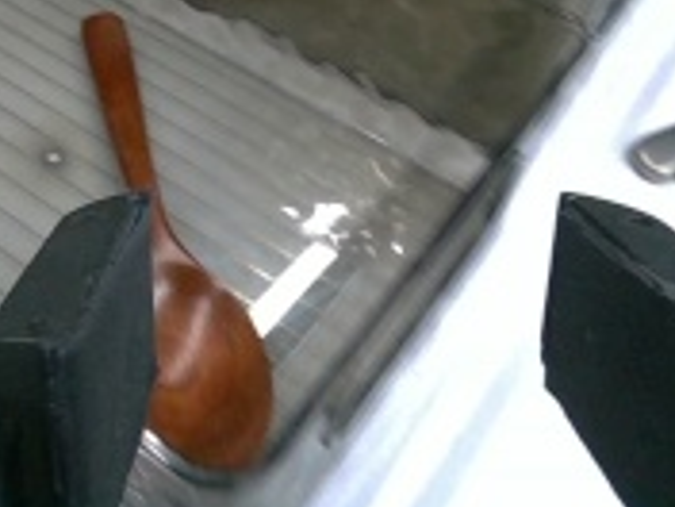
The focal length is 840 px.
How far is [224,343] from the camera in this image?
21.6 centimetres

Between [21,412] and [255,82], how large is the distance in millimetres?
236

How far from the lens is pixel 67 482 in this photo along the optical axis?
7.3cm

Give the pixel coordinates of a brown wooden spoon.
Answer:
(170,301)

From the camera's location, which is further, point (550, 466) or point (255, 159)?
point (255, 159)

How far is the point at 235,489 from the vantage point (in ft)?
0.436

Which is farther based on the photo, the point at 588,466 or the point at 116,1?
the point at 116,1

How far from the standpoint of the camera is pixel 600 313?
0.301ft

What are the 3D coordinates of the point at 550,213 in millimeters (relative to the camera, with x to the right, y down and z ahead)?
(69, -14, 279)

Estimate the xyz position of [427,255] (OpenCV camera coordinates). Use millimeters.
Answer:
(18, 0, 168)

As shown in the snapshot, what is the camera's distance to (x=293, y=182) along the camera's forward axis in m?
0.270

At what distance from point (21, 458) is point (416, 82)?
8.65 inches

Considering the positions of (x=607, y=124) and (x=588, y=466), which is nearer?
(x=588, y=466)

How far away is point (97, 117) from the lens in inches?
10.89

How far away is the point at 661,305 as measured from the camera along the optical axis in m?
0.080

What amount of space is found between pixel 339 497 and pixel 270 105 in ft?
0.452

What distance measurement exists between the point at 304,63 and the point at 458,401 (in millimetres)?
130

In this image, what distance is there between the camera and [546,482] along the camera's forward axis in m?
0.225
